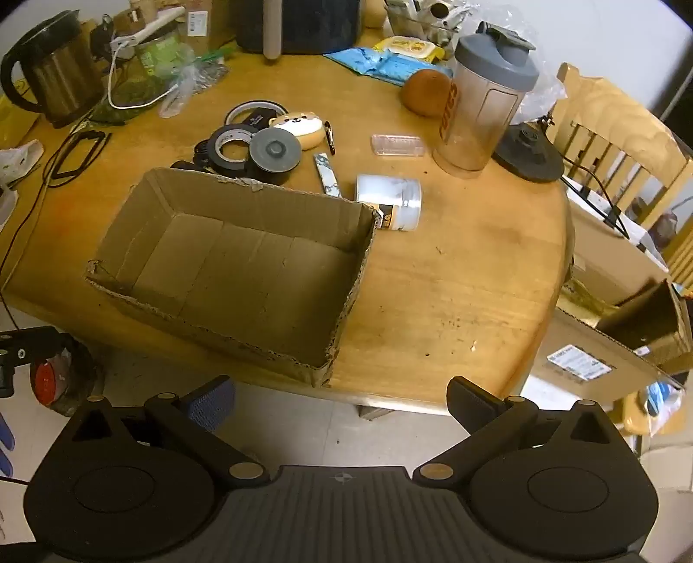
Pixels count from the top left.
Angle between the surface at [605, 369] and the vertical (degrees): 4 degrees
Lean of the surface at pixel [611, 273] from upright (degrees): 35 degrees
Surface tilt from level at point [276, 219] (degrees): 87 degrees
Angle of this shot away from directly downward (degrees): 27 degrees
